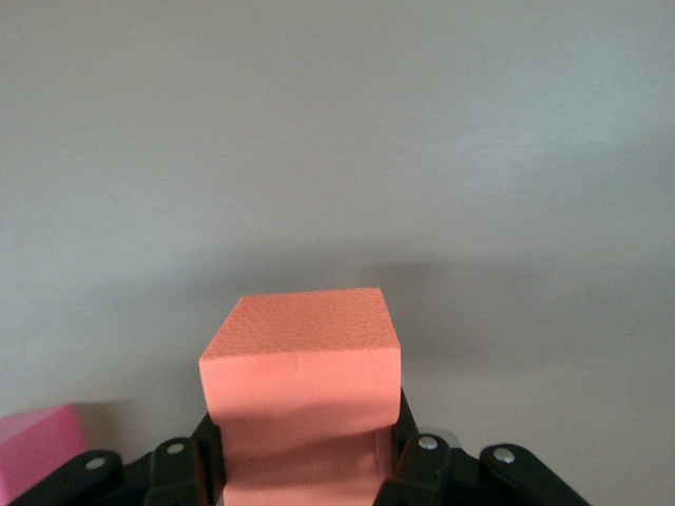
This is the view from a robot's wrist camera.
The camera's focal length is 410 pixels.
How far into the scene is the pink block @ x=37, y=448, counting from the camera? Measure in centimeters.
25.4 centimeters
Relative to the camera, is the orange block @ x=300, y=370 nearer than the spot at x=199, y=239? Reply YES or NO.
YES
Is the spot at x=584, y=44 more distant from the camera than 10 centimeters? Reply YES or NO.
YES
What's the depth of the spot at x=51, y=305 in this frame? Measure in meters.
0.273 meters
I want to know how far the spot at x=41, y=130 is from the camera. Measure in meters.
0.258 meters
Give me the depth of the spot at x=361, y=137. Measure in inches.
9.1 inches
